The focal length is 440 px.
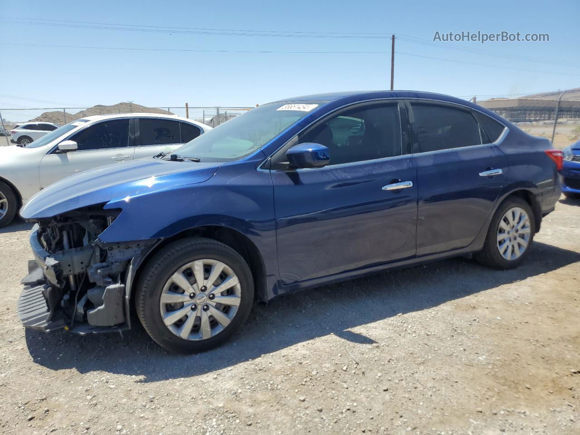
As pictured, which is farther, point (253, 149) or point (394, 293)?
point (394, 293)

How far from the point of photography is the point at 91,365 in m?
2.94

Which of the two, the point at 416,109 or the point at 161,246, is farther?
the point at 416,109

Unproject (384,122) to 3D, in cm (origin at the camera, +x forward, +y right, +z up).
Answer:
(379, 80, 81)

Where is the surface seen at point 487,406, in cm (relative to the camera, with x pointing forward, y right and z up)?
(247, 110, -105)

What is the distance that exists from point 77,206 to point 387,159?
237cm

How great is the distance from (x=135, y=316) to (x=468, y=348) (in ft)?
7.89

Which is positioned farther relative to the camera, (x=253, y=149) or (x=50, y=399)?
(x=253, y=149)

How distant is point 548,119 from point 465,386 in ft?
56.5

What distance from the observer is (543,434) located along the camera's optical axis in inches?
88.7

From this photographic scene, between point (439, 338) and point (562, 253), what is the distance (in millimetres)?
2814

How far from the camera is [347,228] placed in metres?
3.41

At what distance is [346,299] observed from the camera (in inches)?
152

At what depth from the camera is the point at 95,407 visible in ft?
8.26

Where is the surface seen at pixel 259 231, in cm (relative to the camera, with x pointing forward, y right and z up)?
(312, -21, -10)

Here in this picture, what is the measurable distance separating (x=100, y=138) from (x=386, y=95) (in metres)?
5.09

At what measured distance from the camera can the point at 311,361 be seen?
2934mm

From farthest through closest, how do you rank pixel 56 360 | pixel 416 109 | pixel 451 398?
pixel 416 109 → pixel 56 360 → pixel 451 398

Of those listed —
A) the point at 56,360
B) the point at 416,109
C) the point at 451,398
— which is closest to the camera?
the point at 451,398

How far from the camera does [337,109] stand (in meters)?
3.58

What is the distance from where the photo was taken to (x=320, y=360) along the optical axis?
2934 mm

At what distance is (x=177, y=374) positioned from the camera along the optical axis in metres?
2.82

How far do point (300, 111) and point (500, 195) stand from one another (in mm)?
2093
